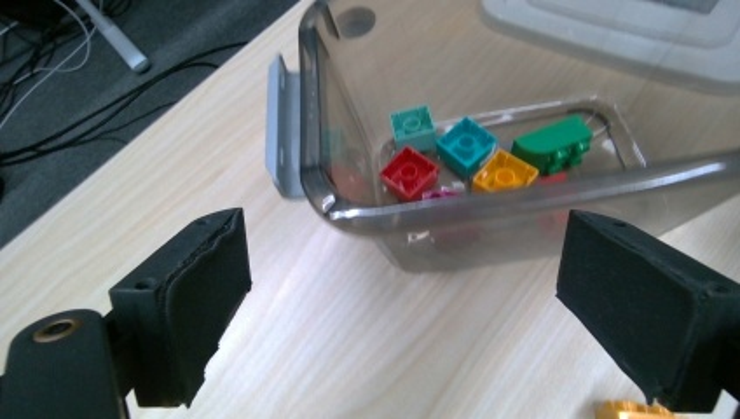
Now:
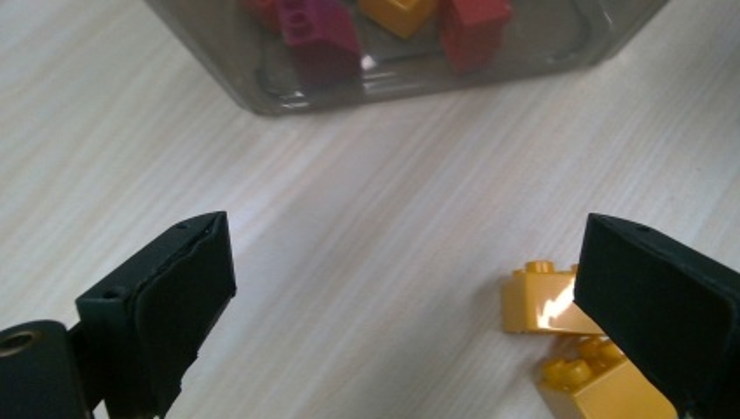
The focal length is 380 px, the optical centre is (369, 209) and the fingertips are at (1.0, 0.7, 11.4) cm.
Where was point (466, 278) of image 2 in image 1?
[568, 401]
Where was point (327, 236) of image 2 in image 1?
[462, 363]
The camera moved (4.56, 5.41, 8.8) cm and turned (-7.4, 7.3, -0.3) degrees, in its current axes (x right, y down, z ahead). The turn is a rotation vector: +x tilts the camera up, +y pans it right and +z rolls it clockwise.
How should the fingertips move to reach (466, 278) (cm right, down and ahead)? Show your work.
Same point in image 1: (568, 401)
Lens distortion: small
Corrected for the turn = (568, 401) rotated by (7.4, -7.3, 0.3) degrees = (501, 335)
Shift in y = 335 - 278 = 57 px
Pixels from centre = 335 - 209 = 126 px
Depth = (focal length * move down - pixels from centre * move ahead) / shift = (380 * 5.41 - 126 * 8.8) / 57 = (2055.8 - 1108.8) / 57 = 947 / 57 = 16.6 cm
Right of the camera = (x - centre x) * depth / focal length = (466 - 369) * 16.6 / 380 = 4.2 cm
Down from the camera = (y - centre y) * depth / focal length = (278 - 209) * 16.6 / 380 = 3.0 cm
Offset = (right, down, depth) - fingertips = (4.2, 3.0, 16.6) - (1.0, 0.7, 11.4) = (3.2, 2.3, 5.2) cm
Between the fingers? no
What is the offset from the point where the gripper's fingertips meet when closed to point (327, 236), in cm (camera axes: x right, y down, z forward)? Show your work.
Same point in image 1: (462, 363)
Lens distortion: small
Corrected for the turn = (462, 363) rotated by (7.4, -7.3, 0.3) degrees = (409, 306)
Shift in x = 409 - 327 = 82 px
Pixels from centre = 409 - 369 = 40 px
Depth = (focal length * move right - pixels from centre * move ahead) / shift = (380 * 4.56 - 40 * 8.8) / 82 = (1732.8 - 352) / 82 = 1380.8 / 82 = 16.8 cm
Right of the camera = (x - centre x) * depth / focal length = (327 - 369) * 16.8 / 380 = -1.9 cm
Down from the camera = (y - centre y) * depth / focal length = (236 - 209) * 16.8 / 380 = 1.2 cm
Offset = (right, down, depth) - fingertips = (-1.9, 1.2, 16.8) - (1.0, 0.7, 11.4) = (-2.9, 0.5, 5.4) cm
Between the fingers? no
